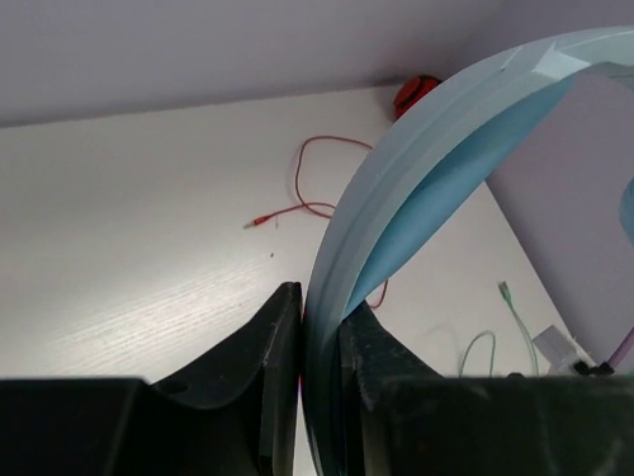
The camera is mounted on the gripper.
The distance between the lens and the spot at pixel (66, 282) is 0.510 m.
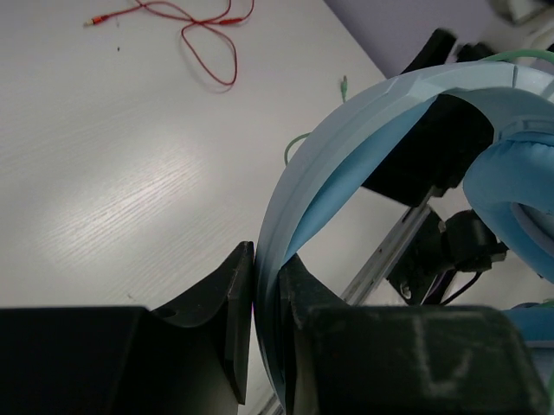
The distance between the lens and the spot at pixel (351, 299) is 0.498 m.
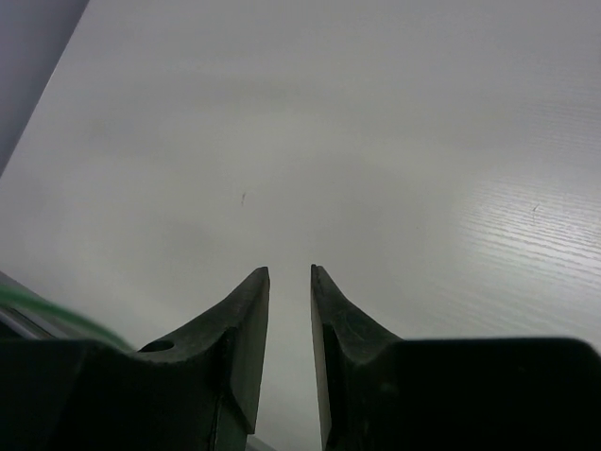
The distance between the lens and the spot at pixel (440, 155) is 0.304 m.
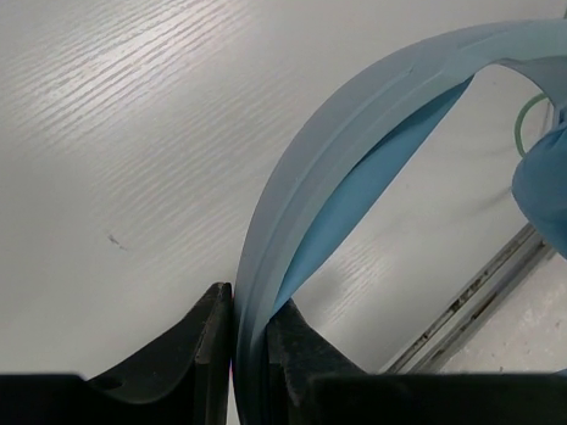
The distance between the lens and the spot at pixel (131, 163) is 0.292 m.
